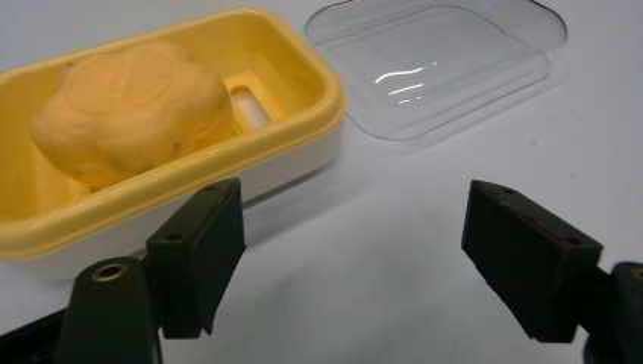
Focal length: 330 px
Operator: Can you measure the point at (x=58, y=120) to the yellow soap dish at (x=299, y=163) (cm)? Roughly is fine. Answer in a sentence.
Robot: The estimated distance from the yellow soap dish at (x=299, y=163) to the point at (x=58, y=120) is 8 cm.
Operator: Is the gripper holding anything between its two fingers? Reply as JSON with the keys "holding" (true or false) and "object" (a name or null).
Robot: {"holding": false, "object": null}
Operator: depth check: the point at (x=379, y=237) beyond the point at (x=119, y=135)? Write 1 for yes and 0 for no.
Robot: 1
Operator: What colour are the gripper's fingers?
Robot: Black
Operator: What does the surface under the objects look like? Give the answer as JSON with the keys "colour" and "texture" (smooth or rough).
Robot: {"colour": "white", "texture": "smooth"}
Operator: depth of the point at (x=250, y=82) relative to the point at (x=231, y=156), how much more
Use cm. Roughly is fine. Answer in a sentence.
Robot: The difference in camera distance, the point at (x=250, y=82) minus the point at (x=231, y=156), is 6 cm.
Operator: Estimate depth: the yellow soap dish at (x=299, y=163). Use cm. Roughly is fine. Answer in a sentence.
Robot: The estimated depth of the yellow soap dish at (x=299, y=163) from the camera is 13 cm.
